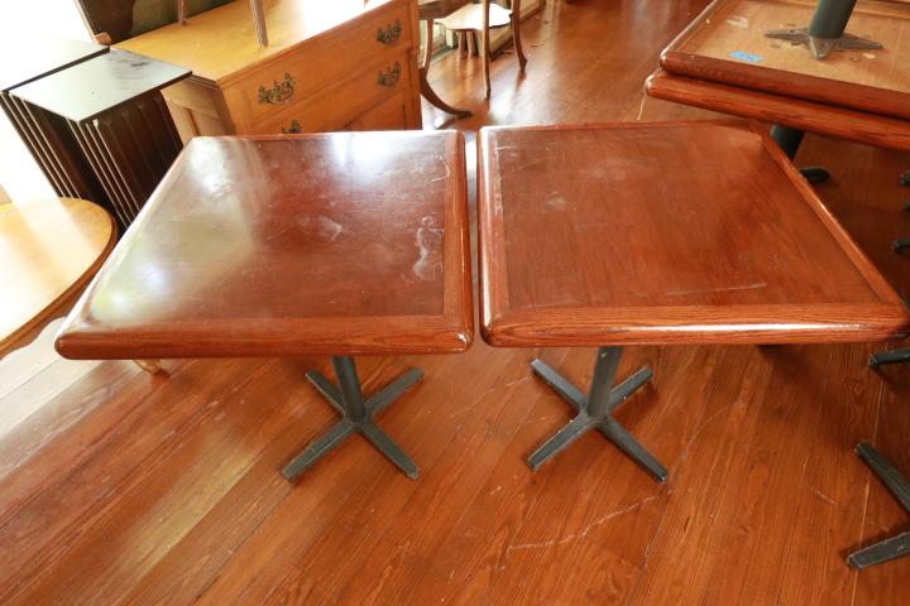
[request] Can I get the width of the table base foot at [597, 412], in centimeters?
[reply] 48.9
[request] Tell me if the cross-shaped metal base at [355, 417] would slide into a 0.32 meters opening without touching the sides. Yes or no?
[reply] no
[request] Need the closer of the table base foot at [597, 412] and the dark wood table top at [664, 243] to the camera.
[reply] dark wood table top
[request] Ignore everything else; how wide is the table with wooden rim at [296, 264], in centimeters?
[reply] 71.2
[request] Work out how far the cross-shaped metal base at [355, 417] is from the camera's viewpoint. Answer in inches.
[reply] 72.4
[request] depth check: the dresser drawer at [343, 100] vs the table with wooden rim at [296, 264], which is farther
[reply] dresser drawer
